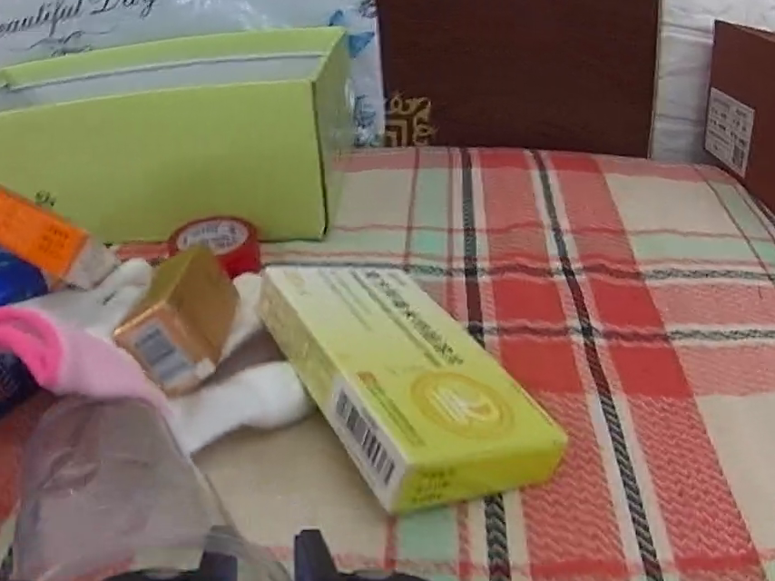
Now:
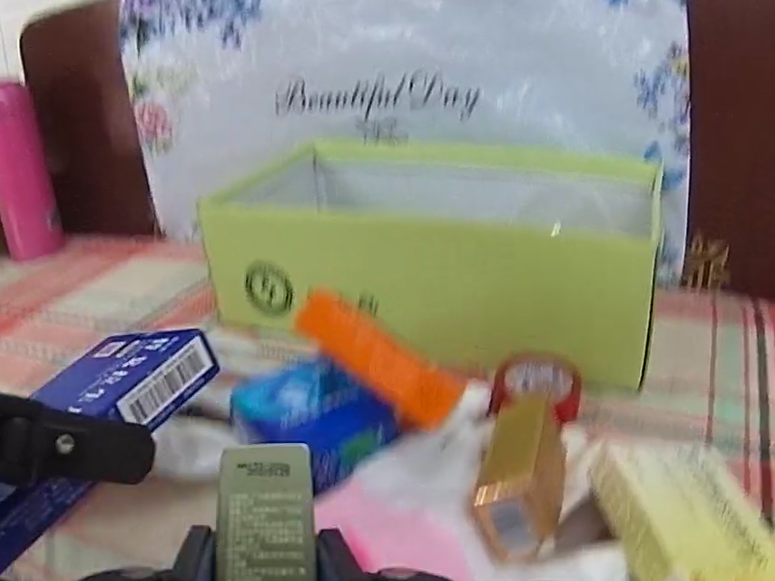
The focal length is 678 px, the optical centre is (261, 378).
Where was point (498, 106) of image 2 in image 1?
[177, 1]
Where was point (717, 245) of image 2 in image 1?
[417, 101]
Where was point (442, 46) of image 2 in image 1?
out of view
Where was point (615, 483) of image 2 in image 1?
[277, 306]
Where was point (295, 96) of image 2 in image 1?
out of view
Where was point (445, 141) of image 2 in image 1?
[128, 43]
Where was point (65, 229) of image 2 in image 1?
out of view
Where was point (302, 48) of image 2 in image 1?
out of view
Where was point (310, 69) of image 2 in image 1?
out of view
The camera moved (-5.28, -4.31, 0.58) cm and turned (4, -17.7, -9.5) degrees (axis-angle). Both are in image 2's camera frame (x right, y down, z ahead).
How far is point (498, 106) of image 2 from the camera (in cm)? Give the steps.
In image 1: (177, 1)
Lens distortion: too large to triangulate
Depth by eye ≈ 44.0 cm
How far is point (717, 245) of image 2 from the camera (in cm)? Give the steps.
In image 1: (417, 101)
Lens distortion: too large to triangulate
Depth by eye ≈ 39.9 cm
